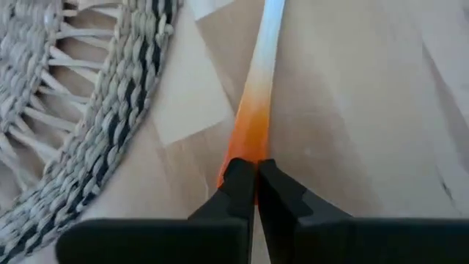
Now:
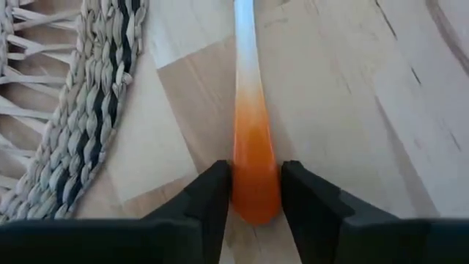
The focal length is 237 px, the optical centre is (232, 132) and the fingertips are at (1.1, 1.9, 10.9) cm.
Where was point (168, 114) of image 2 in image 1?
[207, 62]
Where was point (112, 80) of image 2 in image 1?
[155, 31]
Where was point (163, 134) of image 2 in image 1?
[201, 81]
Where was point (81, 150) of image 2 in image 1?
[129, 97]
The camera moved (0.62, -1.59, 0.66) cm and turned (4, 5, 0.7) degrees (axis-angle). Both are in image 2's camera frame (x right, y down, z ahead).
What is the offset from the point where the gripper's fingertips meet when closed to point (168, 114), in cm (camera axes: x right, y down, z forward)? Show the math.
In image 1: (207, 62)
Lens distortion: small
With the camera's turn undone = (207, 62) rotated by (-4, -5, -0.7) degrees = (186, 79)
Disparity in y = 79 - 114 = -35 px
Pixels from centre = 79 - 132 = -53 px
Depth = (focal length * move down - pixels from centre * move ahead) / disparity = (237 * (-1.59) - (-53) * 0.66) / (-35) = (-376.83 - (-34.98)) / (-35) = -341.85 / (-35) = 9.8 cm
Right of the camera = (x - centre x) * depth / focal length = (168 - 232) * 9.8 / 237 = -2.6 cm
Down from the camera = (y - centre y) * depth / focal length = (114 - 132) * 9.8 / 237 = -0.7 cm
Offset = (right, down, depth) - fingertips = (-2.6, -0.7, 9.8) - (1.1, 1.9, 10.9) = (-3.7, -2.6, -1.1) cm
If I closed now, would that point be between the fingertips? no
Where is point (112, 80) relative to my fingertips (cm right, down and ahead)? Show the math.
In image 1: (155, 31)
Lens distortion: small
With the camera's turn undone = (155, 31) rotated by (-4, -5, -0.7) degrees = (133, 48)
Disparity in y = 48 - 80 = -32 px
Pixels from centre = 48 - 132 = -84 px
Depth = (focal length * move down - pixels from centre * move ahead) / disparity = (237 * (-1.59) - (-84) * 0.66) / (-32) = (-376.83 - (-55.44)) / (-32) = -321.39 / (-32) = 10.0 cm
Right of the camera = (x - centre x) * depth / focal length = (112 - 232) * 10.0 / 237 = -5.1 cm
Down from the camera = (y - centre y) * depth / focal length = (80 - 132) * 10.0 / 237 = -2.2 cm
Offset = (right, down, depth) - fingertips = (-5.1, -2.2, 10.0) - (1.1, 1.9, 10.9) = (-6.2, -4.1, -0.9) cm
If I closed now, would that point be between the fingertips? no
